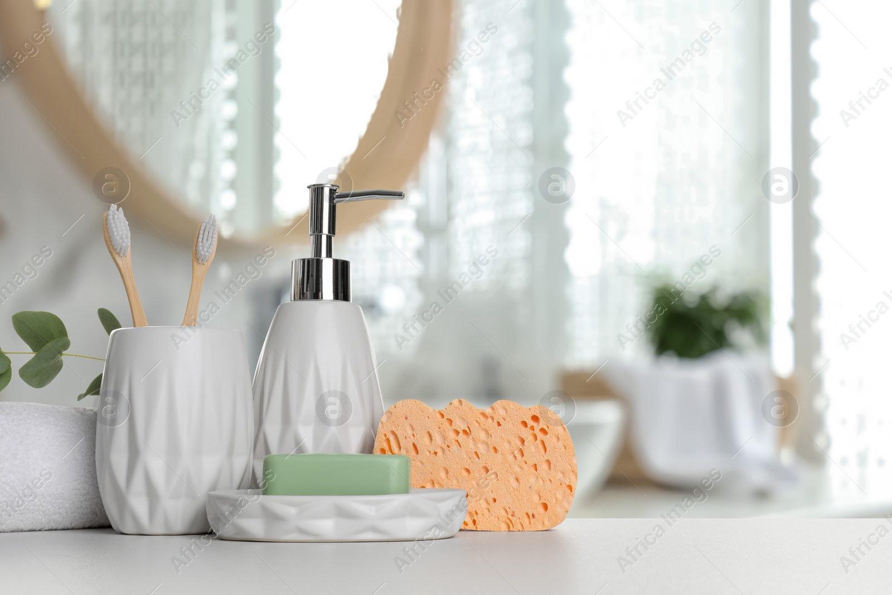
please estimate depth for the soap dispenser @ 318,352
Measure in inches. About 24.2 inches.
Is the dispenser nozzle @ 321,235 at less than 20 inches from the camera? (Y/N) N.
How far is the bamboo toothbrush @ 123,258 from me, looking through this camera, in inches? About 24.0 inches.
Range to the orange sponge @ 488,459, in inches? About 23.6 inches.
Check whether the distance from the camera to the spot at pixel 20,254 exceeds 70 inches. (Y/N) N.
What depth does the camera see the soap dish @ 337,517 at, in inches? About 21.4 inches.
Checking: how far is the bamboo toothbrush @ 123,258 from the white ceramic cup @ 171,426, in inches? About 3.9 inches.
